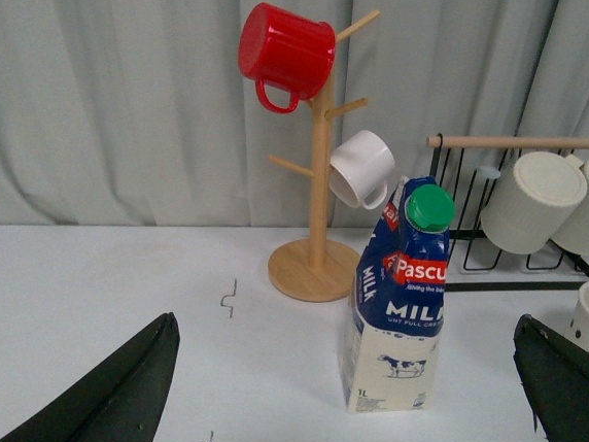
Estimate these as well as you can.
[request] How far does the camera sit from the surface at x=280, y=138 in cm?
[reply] 53.1
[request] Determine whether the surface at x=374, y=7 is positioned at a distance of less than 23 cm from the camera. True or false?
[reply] False.
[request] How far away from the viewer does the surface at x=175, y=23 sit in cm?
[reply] 45.6
